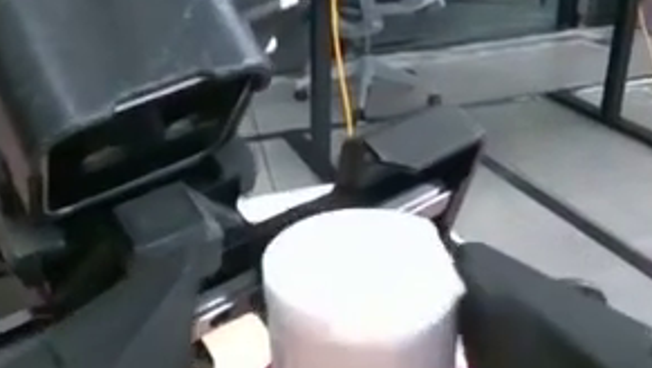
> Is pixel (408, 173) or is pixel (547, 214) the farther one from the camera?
Pixel (547, 214)
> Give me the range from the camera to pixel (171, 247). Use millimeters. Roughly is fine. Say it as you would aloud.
One hundred sixty-four millimetres
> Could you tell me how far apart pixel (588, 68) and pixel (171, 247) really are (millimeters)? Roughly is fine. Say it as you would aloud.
Four thousand fifty-two millimetres
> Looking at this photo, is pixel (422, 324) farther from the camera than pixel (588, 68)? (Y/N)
N
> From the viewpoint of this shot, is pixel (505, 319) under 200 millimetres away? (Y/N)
Y
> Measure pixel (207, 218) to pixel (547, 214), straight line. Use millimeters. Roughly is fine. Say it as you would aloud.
Two thousand five hundred sixteen millimetres
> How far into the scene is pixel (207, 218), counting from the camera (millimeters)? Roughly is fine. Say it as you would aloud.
One hundred seventy-one millimetres
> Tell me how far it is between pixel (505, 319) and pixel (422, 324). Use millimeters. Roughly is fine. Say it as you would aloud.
Twelve millimetres
